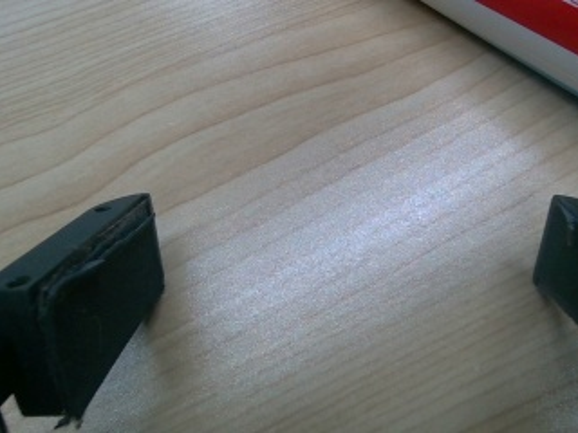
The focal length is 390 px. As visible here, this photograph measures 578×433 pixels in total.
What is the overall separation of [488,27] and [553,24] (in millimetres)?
19

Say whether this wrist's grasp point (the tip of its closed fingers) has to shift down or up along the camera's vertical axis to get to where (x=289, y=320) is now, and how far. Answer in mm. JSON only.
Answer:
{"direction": "down", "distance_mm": 24}

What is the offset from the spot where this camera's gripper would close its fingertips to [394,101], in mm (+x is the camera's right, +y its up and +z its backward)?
(13, 38, -10)

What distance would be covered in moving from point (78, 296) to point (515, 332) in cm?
9.5

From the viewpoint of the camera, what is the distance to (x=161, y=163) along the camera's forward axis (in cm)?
11.6

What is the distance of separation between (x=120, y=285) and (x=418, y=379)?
2.69 inches

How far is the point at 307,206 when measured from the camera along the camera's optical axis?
0.108m

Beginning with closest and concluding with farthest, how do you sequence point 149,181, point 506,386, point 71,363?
1. point 71,363
2. point 506,386
3. point 149,181

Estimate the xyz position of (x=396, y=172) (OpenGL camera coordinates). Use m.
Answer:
(0.031, 0.013, -0.111)

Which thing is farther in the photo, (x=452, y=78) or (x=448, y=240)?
(x=452, y=78)

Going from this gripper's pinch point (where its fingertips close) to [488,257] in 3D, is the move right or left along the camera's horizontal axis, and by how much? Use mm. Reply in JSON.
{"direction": "right", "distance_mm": 33}

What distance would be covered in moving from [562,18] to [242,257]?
10.8cm

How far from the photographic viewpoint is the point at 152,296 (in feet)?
0.306

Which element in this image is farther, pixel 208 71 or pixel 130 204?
pixel 208 71

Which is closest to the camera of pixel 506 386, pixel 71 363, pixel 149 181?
pixel 71 363

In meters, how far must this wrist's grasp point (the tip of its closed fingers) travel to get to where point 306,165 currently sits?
0.023

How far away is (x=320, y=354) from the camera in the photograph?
9.4cm

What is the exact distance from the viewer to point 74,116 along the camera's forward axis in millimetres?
124

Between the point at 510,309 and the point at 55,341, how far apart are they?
0.096 meters

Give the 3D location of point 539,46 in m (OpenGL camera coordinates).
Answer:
(0.073, 0.050, -0.107)

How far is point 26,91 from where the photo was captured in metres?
0.129

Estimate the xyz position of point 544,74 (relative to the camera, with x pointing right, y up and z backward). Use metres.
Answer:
(0.079, 0.044, -0.114)

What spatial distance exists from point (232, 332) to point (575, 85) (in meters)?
0.120

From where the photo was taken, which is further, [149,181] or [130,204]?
[149,181]

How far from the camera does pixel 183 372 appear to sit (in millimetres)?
95

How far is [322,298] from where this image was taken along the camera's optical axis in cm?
9.9

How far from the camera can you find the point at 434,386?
0.089 meters
